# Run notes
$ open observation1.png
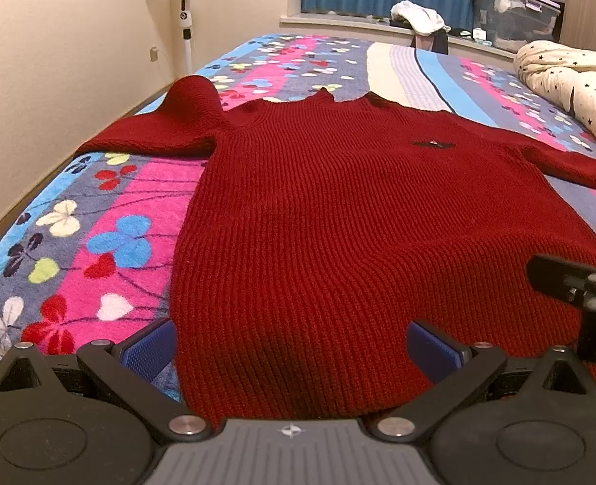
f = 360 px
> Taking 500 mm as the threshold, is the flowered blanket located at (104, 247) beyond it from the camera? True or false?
false
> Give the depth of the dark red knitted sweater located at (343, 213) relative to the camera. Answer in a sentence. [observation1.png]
Looking through the camera, the dark red knitted sweater located at (343, 213) is about 327 mm away.
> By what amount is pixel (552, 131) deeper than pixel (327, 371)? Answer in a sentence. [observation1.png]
Measured from the camera, pixel (552, 131) sits behind pixel (327, 371) by 541 mm.
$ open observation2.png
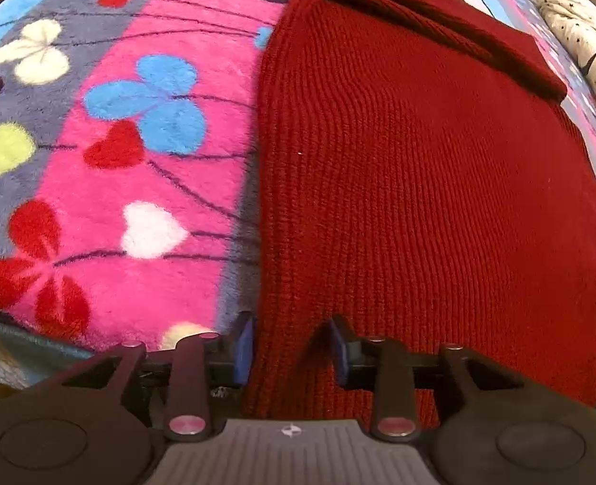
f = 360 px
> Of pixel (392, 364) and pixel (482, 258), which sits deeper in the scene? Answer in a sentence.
Out of pixel (392, 364) and pixel (482, 258), the one further from the camera is pixel (482, 258).
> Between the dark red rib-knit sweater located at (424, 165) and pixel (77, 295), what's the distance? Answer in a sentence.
The segment joining the dark red rib-knit sweater located at (424, 165) and pixel (77, 295) has a length of 216 mm.
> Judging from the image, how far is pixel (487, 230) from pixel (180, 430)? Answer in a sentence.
The segment joining pixel (487, 230) and pixel (180, 430) has a length of 230 mm.
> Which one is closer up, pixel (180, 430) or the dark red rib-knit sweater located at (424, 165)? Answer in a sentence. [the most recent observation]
Of pixel (180, 430) and the dark red rib-knit sweater located at (424, 165), nearest the camera position is pixel (180, 430).
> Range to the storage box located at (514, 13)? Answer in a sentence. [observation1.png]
The depth of the storage box located at (514, 13) is 1609 mm.
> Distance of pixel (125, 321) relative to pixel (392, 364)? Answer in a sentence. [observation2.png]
A straight line from pixel (392, 364) to pixel (125, 321) would be 113 mm long.
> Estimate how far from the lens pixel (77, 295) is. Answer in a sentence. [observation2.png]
The distance from the camera to pixel (77, 295) comes out to 134 mm.
